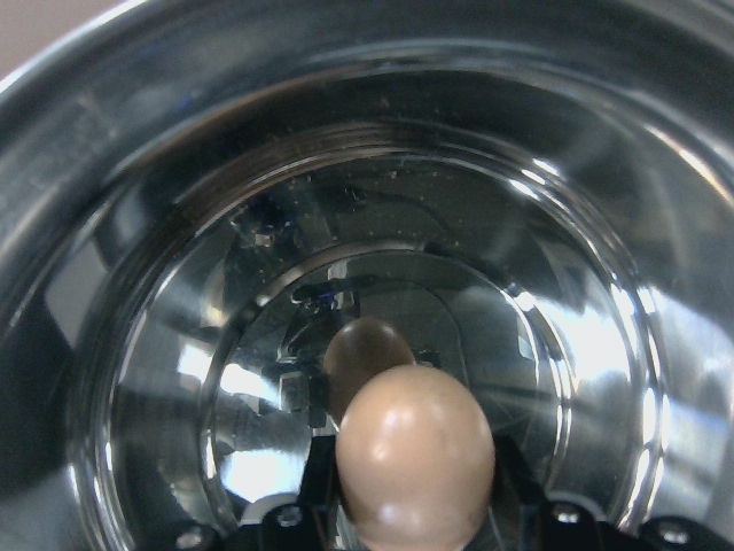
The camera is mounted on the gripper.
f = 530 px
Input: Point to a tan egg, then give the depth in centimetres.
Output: column 415, row 454, 12cm
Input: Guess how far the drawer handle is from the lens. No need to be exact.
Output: No drawer handle in view.
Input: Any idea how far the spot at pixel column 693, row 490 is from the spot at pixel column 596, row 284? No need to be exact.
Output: 8cm.
